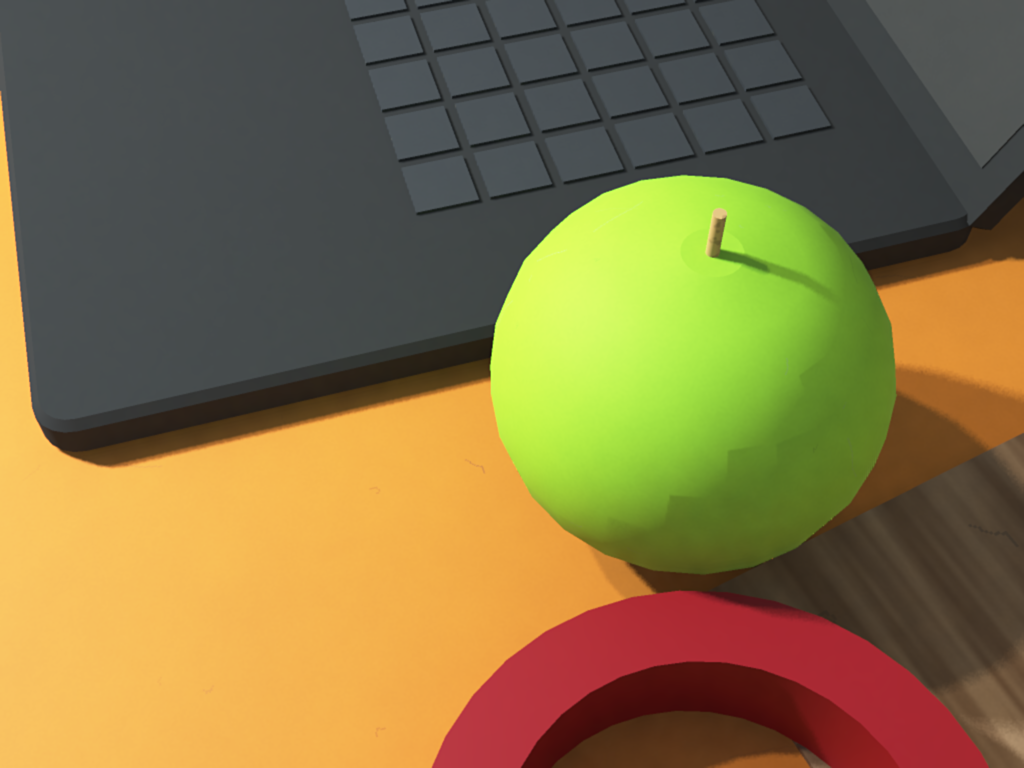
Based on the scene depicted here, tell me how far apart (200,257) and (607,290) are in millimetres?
125

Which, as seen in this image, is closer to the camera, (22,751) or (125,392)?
(22,751)

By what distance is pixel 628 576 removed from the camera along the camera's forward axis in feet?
0.935

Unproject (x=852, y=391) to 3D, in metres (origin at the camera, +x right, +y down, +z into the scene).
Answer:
(0.061, 0.001, 0.238)

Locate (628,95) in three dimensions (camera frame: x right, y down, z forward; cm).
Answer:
(3.1, -7.6, 35.3)

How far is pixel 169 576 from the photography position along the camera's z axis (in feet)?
0.934

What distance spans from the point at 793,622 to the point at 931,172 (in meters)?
0.142

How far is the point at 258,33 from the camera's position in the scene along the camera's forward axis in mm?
369

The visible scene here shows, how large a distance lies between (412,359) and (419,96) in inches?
3.28

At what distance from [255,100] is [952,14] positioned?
181 mm

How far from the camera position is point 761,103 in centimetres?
35.2

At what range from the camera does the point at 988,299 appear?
1.083 ft

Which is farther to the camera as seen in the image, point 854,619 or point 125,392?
point 125,392

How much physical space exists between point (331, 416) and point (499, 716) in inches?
3.74

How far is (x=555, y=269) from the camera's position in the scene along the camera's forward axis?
249 millimetres

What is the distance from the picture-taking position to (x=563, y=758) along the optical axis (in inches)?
10.31

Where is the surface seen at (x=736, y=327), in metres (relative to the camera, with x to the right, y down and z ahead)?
(0.039, -0.010, 0.232)

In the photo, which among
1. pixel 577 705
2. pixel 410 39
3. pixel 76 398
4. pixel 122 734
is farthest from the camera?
pixel 410 39

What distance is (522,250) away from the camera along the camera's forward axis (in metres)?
0.323

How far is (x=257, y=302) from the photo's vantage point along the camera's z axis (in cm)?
31.3

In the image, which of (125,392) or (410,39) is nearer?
(125,392)

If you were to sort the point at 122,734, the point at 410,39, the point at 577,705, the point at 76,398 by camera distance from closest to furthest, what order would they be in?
1. the point at 577,705
2. the point at 122,734
3. the point at 76,398
4. the point at 410,39

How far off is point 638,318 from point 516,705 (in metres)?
0.073
